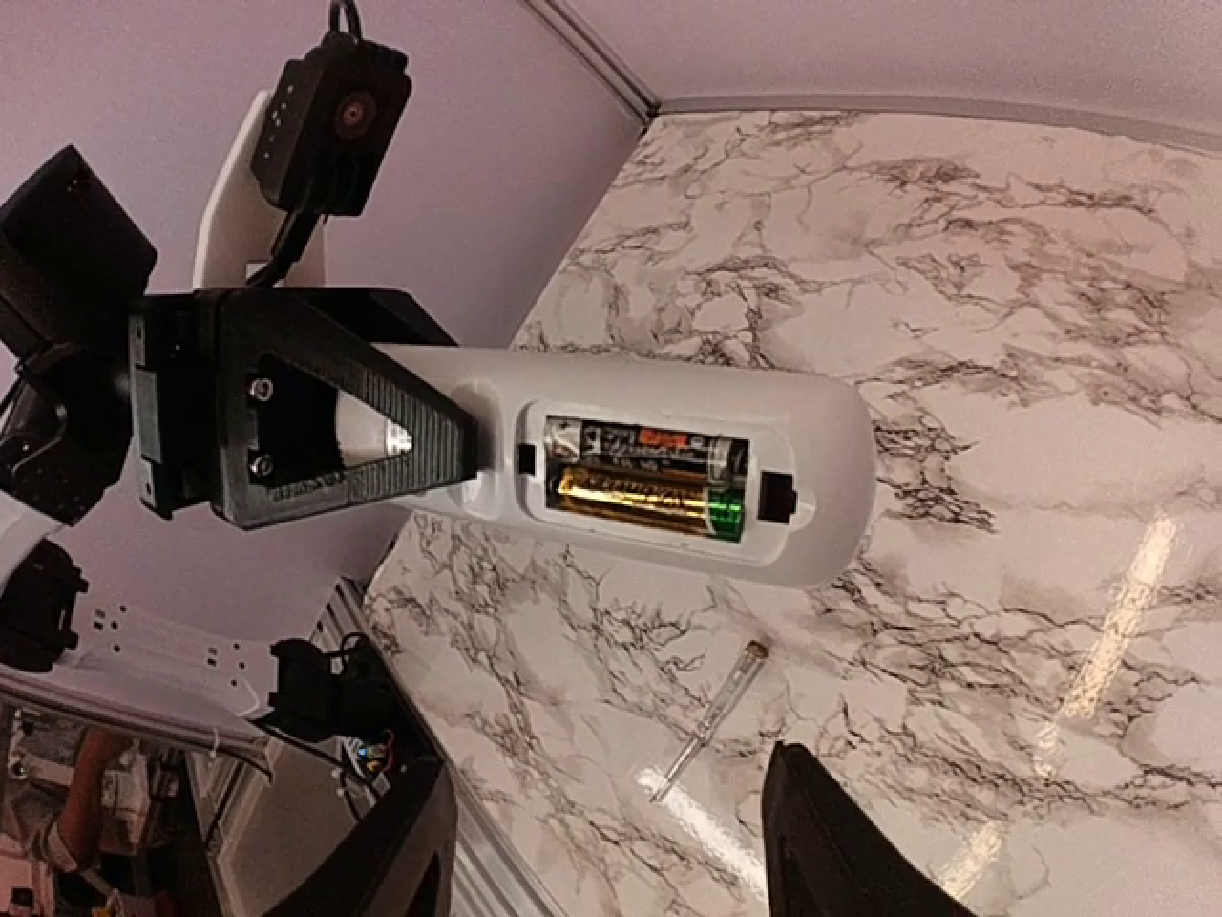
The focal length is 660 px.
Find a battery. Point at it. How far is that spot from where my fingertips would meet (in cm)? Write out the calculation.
Where the fingertips would meet: at (610, 782), depth ≈ 9.4 cm
Battery: at (669, 505), depth ≈ 13.4 cm
Forward = object depth - fingertip depth = 13.4 - 9.4 = 4.0 cm
Right of the fingertips ≈ 1.3 cm
Down from the fingertips ≈ -4.1 cm
Distance = √(forward² + right² + down²) = √(4.0² + 1.3² + (-4.1)²) = 5.9 cm
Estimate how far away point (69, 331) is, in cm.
18.0
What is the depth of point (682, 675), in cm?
43.3
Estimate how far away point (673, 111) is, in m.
0.733
